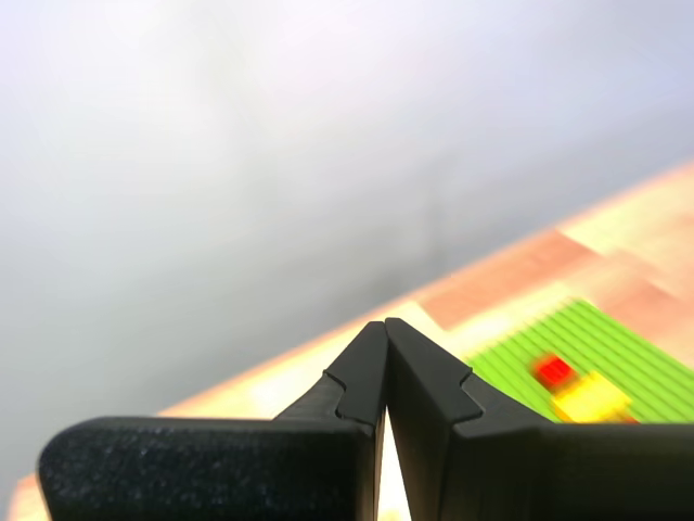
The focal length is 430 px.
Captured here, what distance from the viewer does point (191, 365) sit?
1.185 m

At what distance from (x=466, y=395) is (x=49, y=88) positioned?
3.100ft

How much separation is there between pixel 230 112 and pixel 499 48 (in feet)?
2.347

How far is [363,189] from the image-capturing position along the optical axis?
114.6cm

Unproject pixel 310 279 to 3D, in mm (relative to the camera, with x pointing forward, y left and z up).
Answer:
(1222, 95, -57)

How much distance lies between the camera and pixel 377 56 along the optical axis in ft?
3.218

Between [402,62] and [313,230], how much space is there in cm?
46.9

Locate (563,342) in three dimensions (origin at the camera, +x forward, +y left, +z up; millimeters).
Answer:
(528, -273, -103)

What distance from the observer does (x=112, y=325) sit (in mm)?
1023

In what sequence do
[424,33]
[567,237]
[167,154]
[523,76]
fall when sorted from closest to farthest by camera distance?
[567,237] < [167,154] < [424,33] < [523,76]

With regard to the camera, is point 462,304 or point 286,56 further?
point 286,56

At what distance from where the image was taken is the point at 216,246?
3.417ft

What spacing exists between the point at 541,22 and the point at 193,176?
38.48 inches

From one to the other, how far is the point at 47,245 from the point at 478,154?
43.89 inches

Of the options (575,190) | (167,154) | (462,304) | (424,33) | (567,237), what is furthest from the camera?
(575,190)

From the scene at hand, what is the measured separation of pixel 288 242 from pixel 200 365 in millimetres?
436

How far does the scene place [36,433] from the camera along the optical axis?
1.087 metres

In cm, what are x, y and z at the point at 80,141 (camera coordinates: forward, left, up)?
(81.7, 50.9, 22.8)

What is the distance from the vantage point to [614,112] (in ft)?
4.557

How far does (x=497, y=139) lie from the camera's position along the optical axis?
49.14 inches

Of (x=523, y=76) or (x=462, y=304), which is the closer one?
(x=462, y=304)

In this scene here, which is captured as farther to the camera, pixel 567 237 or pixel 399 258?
pixel 399 258

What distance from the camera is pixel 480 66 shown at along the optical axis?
1106 millimetres
